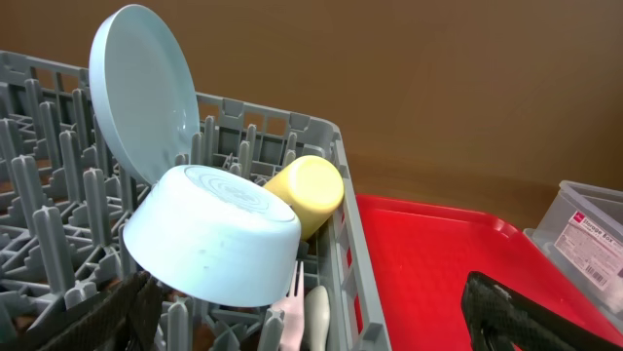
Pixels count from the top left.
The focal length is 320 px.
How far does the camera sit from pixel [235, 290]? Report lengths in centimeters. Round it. Maybe 18 centimeters.
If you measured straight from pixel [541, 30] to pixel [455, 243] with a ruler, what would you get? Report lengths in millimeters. It's about 416 millimeters.
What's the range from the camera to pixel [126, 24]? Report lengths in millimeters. 275 millimeters.
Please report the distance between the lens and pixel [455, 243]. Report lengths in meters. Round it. About 0.43 meters from the camera.
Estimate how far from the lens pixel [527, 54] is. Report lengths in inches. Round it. 22 inches or so.
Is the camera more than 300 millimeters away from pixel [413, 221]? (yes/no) yes
